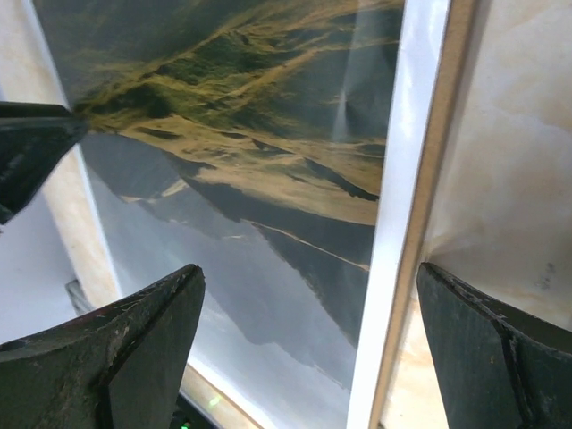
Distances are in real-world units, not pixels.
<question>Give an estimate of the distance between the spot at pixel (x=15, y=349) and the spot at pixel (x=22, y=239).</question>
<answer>55.4 cm</answer>
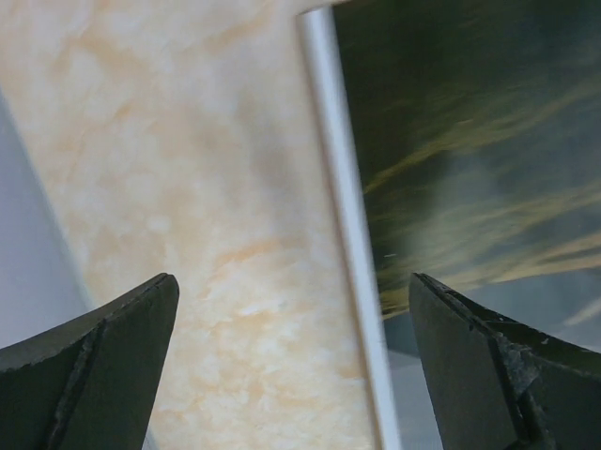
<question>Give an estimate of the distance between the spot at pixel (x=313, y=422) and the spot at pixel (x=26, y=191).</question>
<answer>30.6 cm</answer>
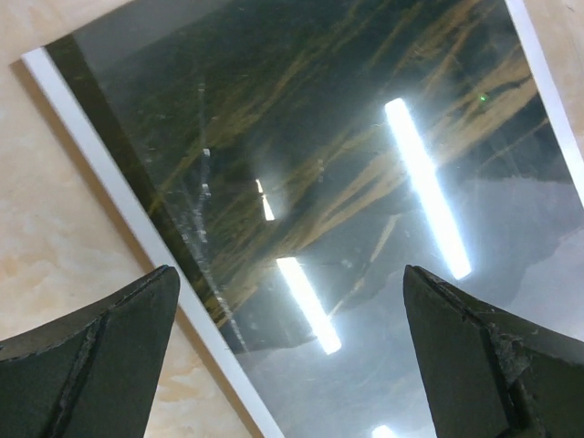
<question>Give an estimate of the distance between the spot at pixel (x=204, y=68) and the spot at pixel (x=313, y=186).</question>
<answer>10.0 cm</answer>
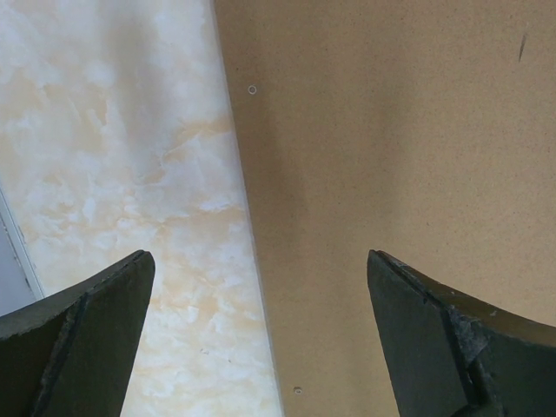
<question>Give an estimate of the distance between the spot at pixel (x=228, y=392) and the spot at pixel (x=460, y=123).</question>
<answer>21.9 cm</answer>
